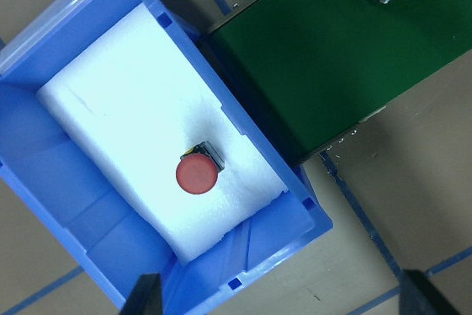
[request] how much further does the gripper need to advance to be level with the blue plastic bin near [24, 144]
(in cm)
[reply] 20.8
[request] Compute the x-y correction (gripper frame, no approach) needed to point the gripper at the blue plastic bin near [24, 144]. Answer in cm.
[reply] left by 22.2; up by 3.1
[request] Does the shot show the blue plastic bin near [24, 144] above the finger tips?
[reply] yes
